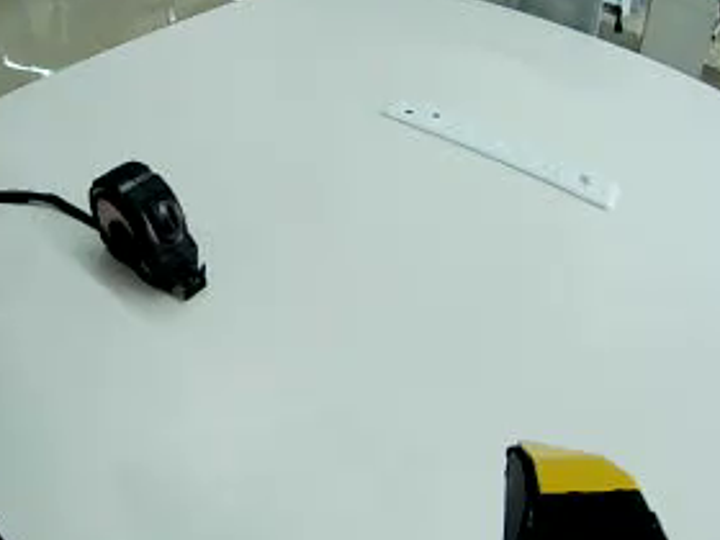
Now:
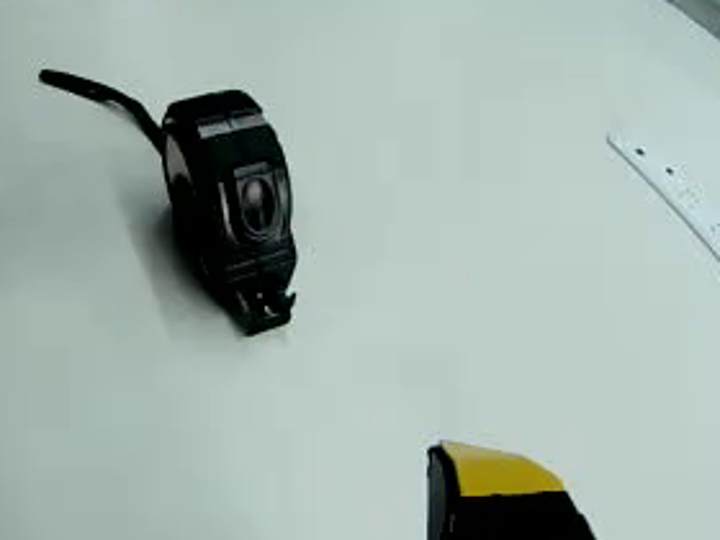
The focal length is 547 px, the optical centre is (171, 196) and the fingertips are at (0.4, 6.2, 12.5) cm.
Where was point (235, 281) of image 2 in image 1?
[168, 270]
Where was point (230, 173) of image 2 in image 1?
[147, 205]
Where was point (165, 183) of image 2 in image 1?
[98, 233]
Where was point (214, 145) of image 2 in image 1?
[131, 194]
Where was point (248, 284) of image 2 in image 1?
[176, 269]
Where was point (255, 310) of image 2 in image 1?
[185, 284]
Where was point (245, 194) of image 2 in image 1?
[159, 213]
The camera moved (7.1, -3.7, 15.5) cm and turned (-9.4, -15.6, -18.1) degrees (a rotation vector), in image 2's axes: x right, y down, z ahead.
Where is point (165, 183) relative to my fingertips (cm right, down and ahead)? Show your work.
Same point in image 1: (98, 233)
Lens distortion: small
With the camera's turn undone = (98, 233) rotated by (9.4, 15.6, 18.1) degrees = (252, 143)
Shift in x = 252 - 165 = 87 px
Pixels from centre = 252 - 171 = 81 px
Depth = (focal length * move right - pixels from centre * move ahead) / shift = (547 * 7.1 - 81 * 15.5) / 87 = (3883.7 - 1255.5) / 87 = 2628.2 / 87 = 30.2 cm
Right of the camera = (x - centre x) * depth / focal length = (165 - 171) * 30.2 / 547 = -0.3 cm
Down from the camera = (y - centre y) * depth / focal length = (183 - 196) * 30.2 / 547 = -0.7 cm
From the fingertips = (right, down, depth) - fingertips = (-0.3, -0.7, 30.2) - (0.4, 6.2, 12.5) = (-0.7, -6.9, 17.7) cm
Would closing now pinch that exact spot? no
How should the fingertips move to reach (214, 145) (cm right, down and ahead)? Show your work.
Same point in image 1: (131, 194)
Lens distortion: small
With the camera's turn undone = (131, 194) rotated by (9.4, 15.6, 18.1) degrees = (297, 115)
Shift in x = 297 - 214 = 83 px
Pixels from centre = 297 - 171 = 126 px
Depth = (focal length * move right - pixels from centre * move ahead) / shift = (547 * 7.1 - 126 * 15.5) / 83 = (3883.7 - 1953) / 83 = 1930.7 / 83 = 23.3 cm
Right of the camera = (x - centre x) * depth / focal length = (214 - 171) * 23.3 / 547 = 1.8 cm
Down from the camera = (y - centre y) * depth / focal length = (145 - 196) * 23.3 / 547 = -2.2 cm
From the fingertips = (right, down, depth) - fingertips = (1.8, -2.2, 23.3) - (0.4, 6.2, 12.5) = (1.4, -8.4, 10.8) cm
Would closing now pinch that exact spot? no
